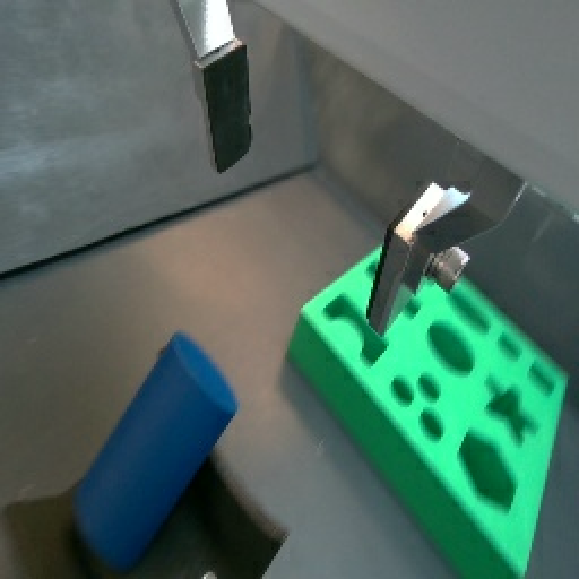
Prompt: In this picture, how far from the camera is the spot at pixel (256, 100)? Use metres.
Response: 0.527

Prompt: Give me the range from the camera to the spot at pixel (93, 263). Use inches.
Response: 14.0

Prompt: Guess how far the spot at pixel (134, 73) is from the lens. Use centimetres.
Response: 40.2

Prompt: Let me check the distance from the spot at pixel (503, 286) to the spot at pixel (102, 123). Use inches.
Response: 20.6

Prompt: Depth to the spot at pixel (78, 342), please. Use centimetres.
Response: 30.4

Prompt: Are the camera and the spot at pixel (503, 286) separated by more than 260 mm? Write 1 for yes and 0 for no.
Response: 1

